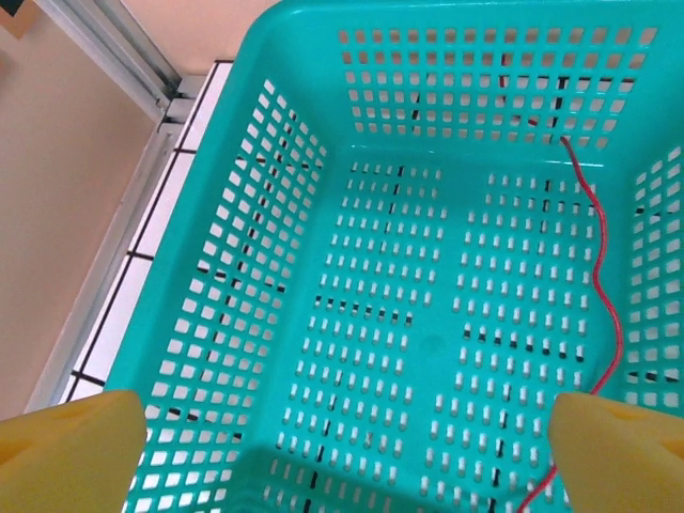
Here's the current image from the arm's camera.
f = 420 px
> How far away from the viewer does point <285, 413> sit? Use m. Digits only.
0.270
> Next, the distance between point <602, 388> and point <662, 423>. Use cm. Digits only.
18.0
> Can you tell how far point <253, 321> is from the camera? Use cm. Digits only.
25.7
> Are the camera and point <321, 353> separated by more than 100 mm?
Yes
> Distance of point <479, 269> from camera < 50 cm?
Yes
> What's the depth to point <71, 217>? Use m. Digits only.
0.380
